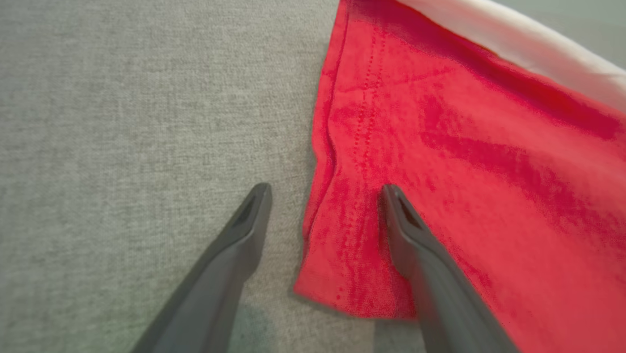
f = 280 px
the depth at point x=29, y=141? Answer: 0.091m
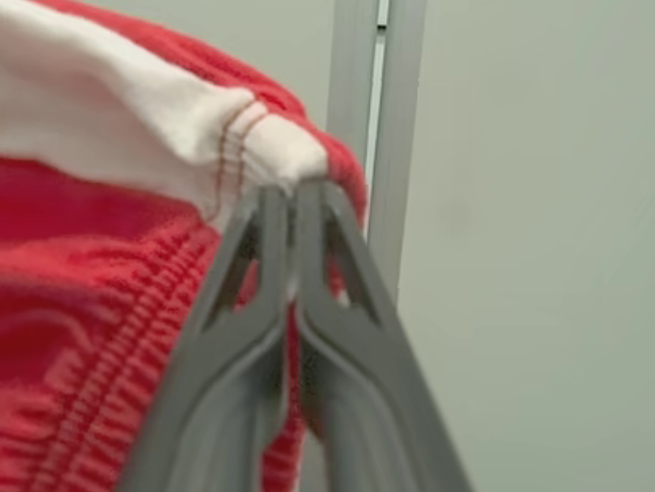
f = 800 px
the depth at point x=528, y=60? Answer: 0.651m
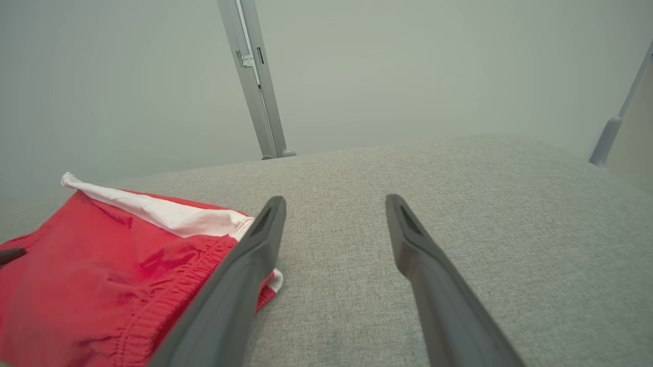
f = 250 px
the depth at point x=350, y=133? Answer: 0.691m
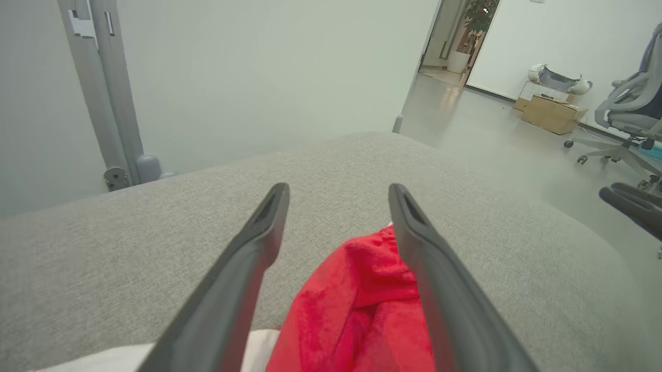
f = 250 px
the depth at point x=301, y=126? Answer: 0.778m
